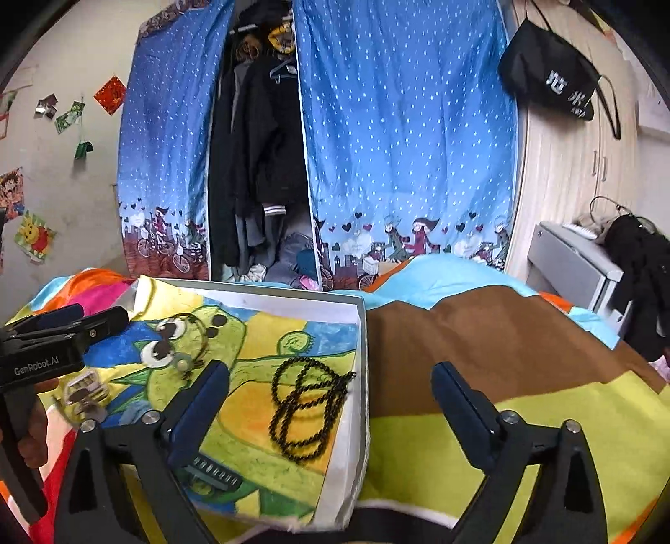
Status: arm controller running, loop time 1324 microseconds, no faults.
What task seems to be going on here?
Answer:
Sorting small accessories in a shallow box
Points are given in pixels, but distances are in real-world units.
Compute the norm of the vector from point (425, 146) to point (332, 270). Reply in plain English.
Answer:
Taking depth into account, point (425, 146) and point (332, 270) are 50 centimeters apart.
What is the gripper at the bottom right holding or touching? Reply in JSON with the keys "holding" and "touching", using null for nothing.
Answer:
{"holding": null, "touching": null}
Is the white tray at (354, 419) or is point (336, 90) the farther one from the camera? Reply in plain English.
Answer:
As for the white tray at (354, 419) and point (336, 90), the farther away is point (336, 90).
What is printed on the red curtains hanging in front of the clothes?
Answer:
The curtains are blue, not red.
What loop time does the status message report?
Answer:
The reported loop time is 1324 microseconds.
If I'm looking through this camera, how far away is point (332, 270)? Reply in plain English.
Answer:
The camera sees point (332, 270) at a depth of 86 centimeters.
